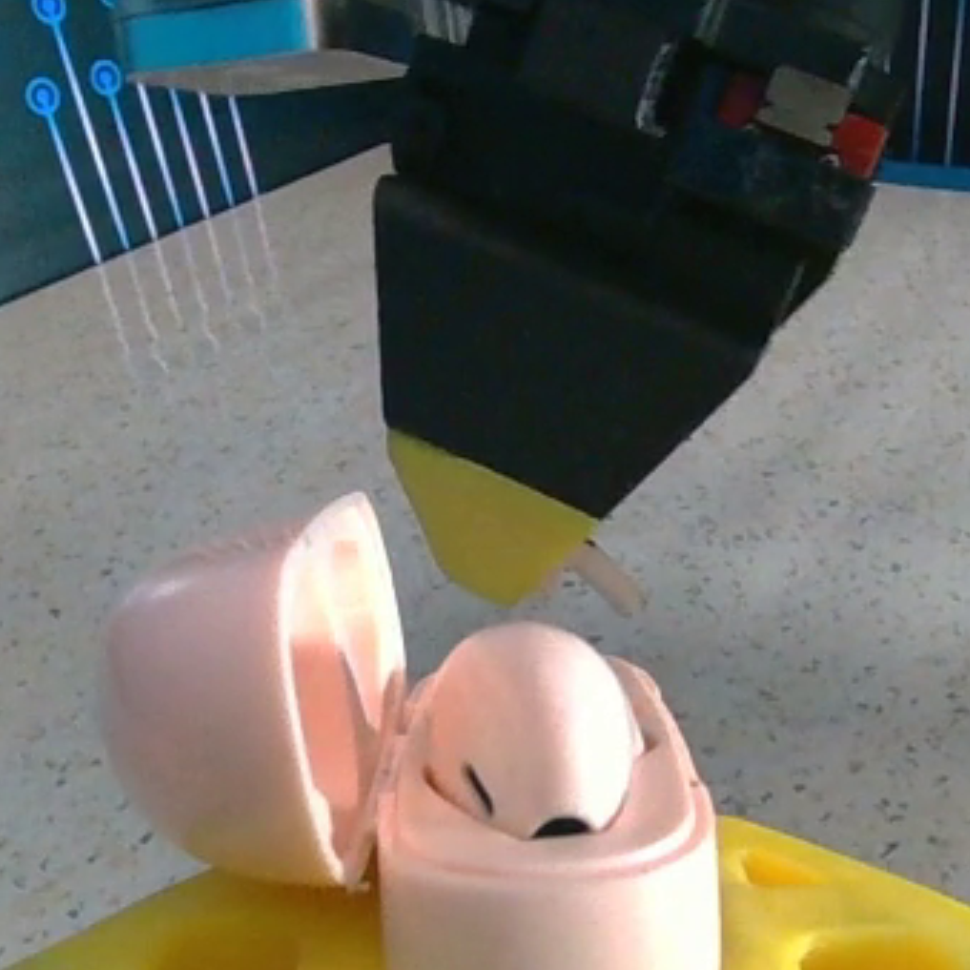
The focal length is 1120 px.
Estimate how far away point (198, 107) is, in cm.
61.4
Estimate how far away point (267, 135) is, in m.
0.656
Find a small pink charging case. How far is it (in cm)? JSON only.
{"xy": [264, 722], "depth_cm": 5.9}
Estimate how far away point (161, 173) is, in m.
0.604
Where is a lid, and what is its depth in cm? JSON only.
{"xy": [258, 656], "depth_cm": 5.9}
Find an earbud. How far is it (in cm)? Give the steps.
Position in the image: (530, 722)
Opposite edges: (430, 731), (639, 731)
Size in the image = 639 - 430 = 209 px
Physical size ≈ 1.3 cm
Distance = focal length × physical size / size in the image = 1120 × 1.3 / 209 = 7.0 cm
